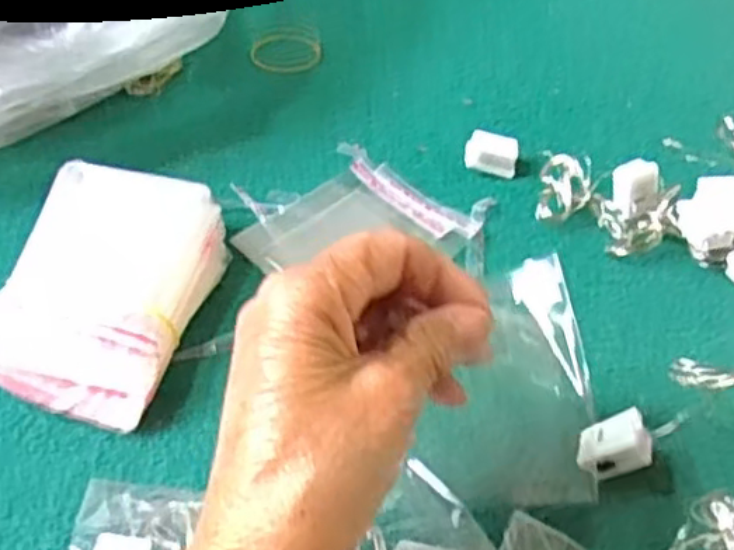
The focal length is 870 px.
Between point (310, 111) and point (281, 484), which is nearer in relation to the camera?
point (281, 484)

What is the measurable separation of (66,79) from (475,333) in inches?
10.86

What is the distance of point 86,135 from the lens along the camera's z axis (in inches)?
19.38

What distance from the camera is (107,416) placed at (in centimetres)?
35.7

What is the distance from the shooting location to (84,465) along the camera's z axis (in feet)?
1.148

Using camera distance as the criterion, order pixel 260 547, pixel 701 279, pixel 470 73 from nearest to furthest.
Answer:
pixel 260 547
pixel 701 279
pixel 470 73

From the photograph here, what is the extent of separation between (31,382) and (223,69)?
0.252 metres

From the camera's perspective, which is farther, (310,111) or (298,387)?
(310,111)

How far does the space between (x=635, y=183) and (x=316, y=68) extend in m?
0.208

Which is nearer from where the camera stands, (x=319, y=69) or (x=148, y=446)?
(x=148, y=446)

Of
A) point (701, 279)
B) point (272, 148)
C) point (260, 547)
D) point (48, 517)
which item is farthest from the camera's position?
point (272, 148)

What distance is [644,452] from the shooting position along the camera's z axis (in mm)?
334

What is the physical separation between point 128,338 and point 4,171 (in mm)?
164

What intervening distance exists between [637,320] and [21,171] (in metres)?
0.328

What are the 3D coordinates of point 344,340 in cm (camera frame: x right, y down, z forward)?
(-0.7, 1.9, 25.7)

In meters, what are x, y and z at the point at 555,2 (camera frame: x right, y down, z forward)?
(0.129, -0.187, 0.601)

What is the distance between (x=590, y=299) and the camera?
0.418 meters

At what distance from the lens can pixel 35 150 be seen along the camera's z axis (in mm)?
482

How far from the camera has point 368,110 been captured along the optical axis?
1.683 feet

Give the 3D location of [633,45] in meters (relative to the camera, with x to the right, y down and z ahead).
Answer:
(0.174, -0.149, 0.571)

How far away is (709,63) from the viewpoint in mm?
557

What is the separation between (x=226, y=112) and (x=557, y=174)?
0.195 m

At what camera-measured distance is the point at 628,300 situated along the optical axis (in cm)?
41.8
